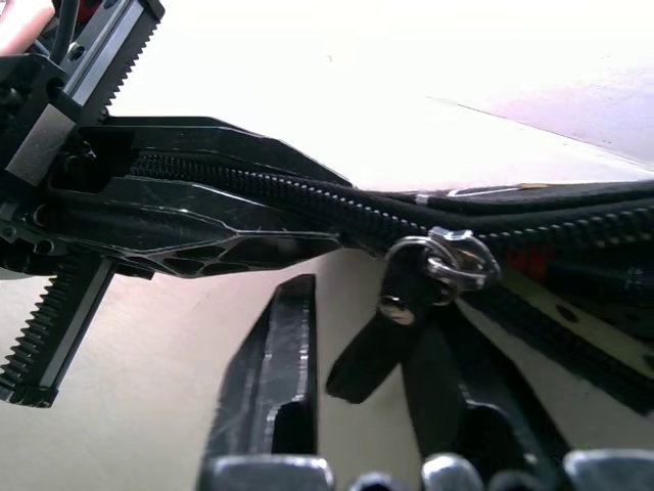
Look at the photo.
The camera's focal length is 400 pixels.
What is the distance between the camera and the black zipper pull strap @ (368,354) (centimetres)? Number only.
7.9
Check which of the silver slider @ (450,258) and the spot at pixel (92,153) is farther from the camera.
spot at pixel (92,153)
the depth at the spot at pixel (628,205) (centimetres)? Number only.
6.4
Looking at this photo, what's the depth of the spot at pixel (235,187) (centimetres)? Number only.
8.3
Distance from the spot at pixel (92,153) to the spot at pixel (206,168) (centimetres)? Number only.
3.7
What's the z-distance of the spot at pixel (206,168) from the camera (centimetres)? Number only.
9.0
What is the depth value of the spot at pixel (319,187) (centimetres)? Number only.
7.6
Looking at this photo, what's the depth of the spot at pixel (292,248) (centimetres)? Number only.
8.3
